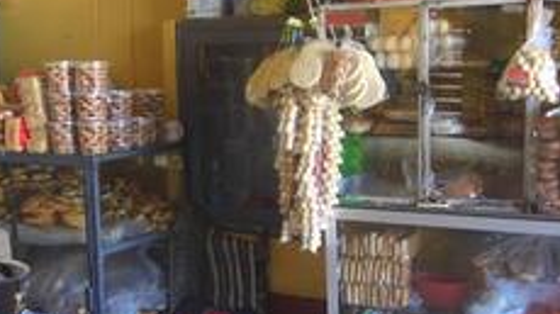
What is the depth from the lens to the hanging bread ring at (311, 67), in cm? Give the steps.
Edges: (319, 39), (298, 88)
Actual size parallel to the image plane: about 14.7 cm
Apparent size = sqrt((319 - 298)^2 + (88 - 39)^2) = 53 px
Focal length: about 840 px
Distance = focal length * actual size / apparent size = 840 * 14.7 / 53 = 233.0 cm
